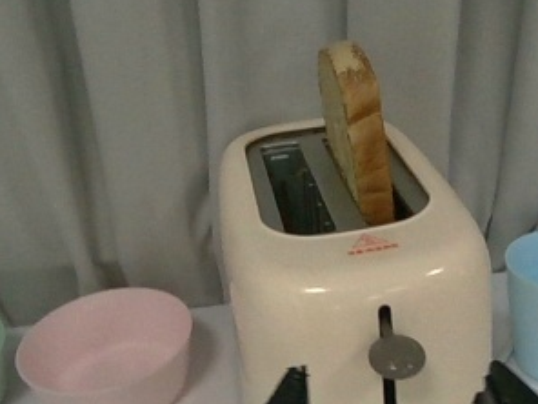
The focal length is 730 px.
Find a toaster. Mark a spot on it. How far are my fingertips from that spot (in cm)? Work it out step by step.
Where the fingertips would meet: pixel (361, 379), depth ~ 10.0 cm
Toaster: pixel (358, 317), depth ~ 32.3 cm
Forward = object depth - fingertip depth = 32.3 - 10.0 = 22.3 cm
Right of the fingertips ~ 1.6 cm
Down from the fingertips ~ 2.2 cm
Straight-line distance = sqrt(forward**2 + right**2 + down**2) = sqrt(22.3**2 + 1.6**2 + 2.2**2) = 22.5 cm
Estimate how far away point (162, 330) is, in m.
0.537
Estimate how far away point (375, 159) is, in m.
0.381
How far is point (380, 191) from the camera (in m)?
0.385
